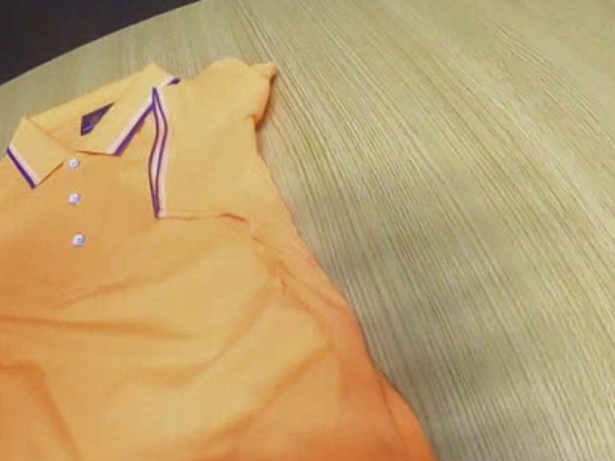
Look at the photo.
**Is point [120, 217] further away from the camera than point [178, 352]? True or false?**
True

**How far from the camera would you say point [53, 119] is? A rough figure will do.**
Roughly 435 millimetres

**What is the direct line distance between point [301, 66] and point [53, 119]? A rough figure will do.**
Roughly 244 millimetres

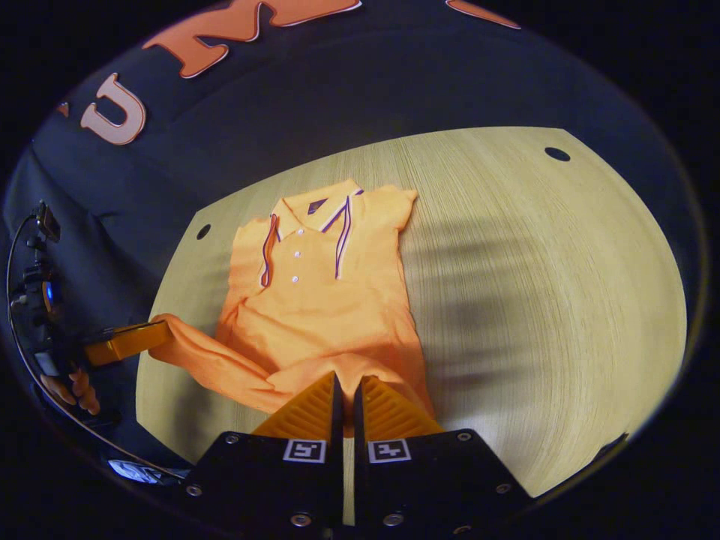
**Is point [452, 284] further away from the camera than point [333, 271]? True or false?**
False

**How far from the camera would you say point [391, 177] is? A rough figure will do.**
Roughly 377 millimetres

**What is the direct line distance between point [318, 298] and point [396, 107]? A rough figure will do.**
Roughly 430 millimetres

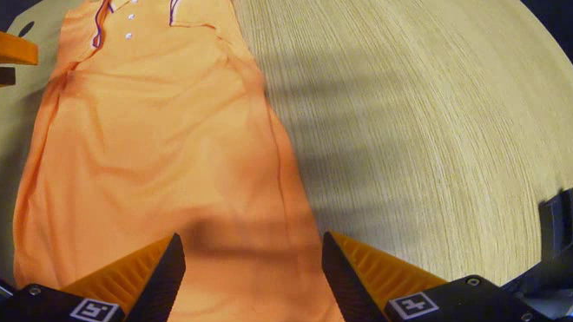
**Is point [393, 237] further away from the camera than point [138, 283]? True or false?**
True

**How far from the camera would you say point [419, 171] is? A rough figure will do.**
Roughly 209 millimetres

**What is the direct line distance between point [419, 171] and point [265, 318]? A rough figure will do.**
Roughly 173 millimetres

